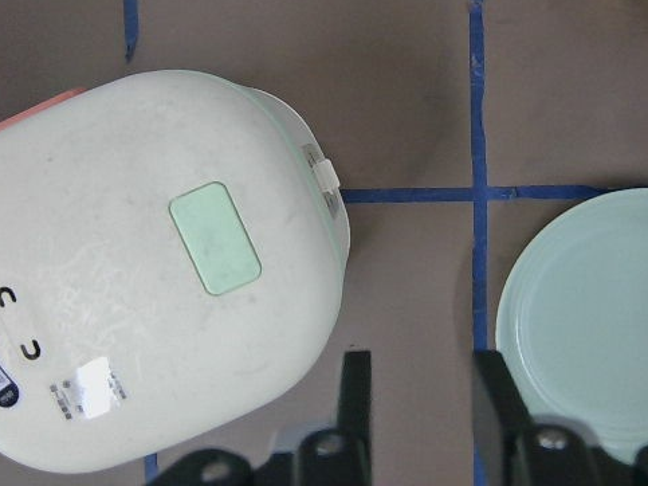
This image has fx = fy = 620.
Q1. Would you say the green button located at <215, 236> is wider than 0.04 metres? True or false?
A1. false

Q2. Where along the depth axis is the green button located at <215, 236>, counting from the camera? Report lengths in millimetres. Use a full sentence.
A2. Looking through the camera, the green button located at <215, 236> is about 262 millimetres away.

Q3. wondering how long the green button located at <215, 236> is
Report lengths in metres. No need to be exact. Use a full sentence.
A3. At its longest, the green button located at <215, 236> measures roughly 0.04 metres.

